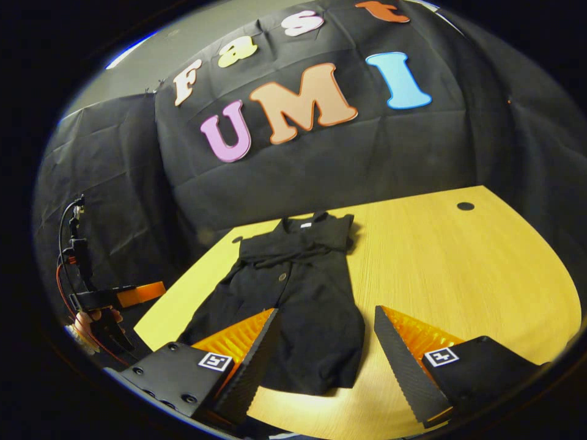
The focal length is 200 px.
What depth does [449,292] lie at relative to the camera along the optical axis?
21.4cm

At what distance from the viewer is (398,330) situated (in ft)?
0.29

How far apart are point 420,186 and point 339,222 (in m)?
0.41

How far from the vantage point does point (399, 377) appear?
6.1cm

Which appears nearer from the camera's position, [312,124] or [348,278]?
[348,278]

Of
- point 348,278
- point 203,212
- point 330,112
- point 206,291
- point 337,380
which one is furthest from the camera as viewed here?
point 203,212

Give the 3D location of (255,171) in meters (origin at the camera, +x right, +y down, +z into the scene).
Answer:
(-0.175, -0.255, 0.895)

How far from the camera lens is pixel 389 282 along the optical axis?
29.6cm

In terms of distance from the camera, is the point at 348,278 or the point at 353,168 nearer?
the point at 348,278

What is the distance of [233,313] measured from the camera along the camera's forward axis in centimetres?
35.8

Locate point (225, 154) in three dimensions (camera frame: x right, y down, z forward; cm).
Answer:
(-34.4, -37.4, 91.8)

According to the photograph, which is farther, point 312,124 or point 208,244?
point 208,244

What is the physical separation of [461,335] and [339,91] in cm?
84.0

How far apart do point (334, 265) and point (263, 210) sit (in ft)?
2.12

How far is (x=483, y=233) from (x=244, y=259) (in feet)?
2.05

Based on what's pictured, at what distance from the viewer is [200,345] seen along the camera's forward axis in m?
0.08

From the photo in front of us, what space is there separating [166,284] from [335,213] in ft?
3.52

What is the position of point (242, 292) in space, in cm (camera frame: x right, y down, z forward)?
(-12.0, 18.2, 42.1)

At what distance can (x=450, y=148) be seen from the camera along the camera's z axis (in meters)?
0.52

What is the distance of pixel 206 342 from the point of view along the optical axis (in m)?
0.09

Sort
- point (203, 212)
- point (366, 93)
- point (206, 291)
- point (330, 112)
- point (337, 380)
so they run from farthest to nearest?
1. point (203, 212)
2. point (330, 112)
3. point (366, 93)
4. point (206, 291)
5. point (337, 380)

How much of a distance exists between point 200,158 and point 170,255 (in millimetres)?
677

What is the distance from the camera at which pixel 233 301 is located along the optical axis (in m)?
0.40
